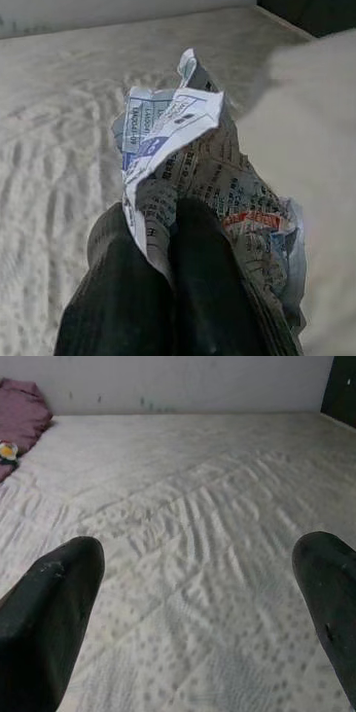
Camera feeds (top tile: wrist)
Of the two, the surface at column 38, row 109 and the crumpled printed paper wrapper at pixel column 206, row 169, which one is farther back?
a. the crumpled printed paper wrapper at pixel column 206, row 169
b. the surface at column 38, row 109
b
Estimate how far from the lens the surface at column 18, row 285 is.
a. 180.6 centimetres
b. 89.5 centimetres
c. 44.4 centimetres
c
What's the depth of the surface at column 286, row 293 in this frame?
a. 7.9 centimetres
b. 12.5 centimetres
b
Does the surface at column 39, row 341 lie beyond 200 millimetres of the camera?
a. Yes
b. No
a
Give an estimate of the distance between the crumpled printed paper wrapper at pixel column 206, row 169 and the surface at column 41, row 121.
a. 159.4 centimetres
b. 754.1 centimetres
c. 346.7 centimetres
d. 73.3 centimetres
d
